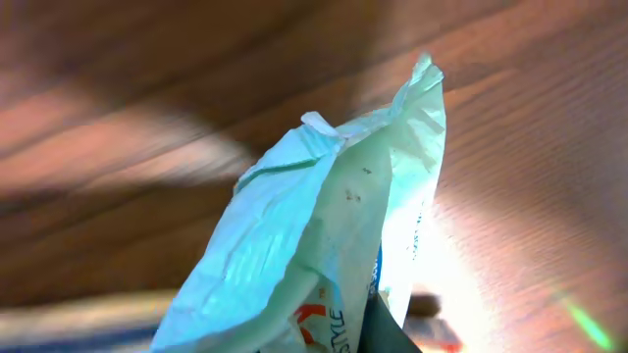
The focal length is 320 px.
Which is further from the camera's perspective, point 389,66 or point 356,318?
point 389,66

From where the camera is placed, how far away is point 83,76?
0.08 meters

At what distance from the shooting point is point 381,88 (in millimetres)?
102

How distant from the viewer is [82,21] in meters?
0.08

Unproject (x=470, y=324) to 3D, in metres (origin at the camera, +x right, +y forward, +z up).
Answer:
(0.103, 0.205, -0.097)

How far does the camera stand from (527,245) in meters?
0.17

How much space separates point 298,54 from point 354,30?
0.057 feet

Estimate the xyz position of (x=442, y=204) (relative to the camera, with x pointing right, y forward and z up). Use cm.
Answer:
(5.7, 13.9, -1.3)

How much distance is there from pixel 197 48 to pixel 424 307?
0.17 m

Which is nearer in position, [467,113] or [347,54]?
[347,54]

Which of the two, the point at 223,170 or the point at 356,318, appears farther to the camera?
the point at 223,170

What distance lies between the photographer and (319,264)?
6.8 cm

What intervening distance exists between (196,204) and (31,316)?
8.2 cm

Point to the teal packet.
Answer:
(314, 244)

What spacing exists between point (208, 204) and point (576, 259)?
0.21 meters

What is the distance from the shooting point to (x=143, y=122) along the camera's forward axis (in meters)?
0.09

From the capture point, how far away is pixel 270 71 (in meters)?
0.09

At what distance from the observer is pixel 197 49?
0.09 metres
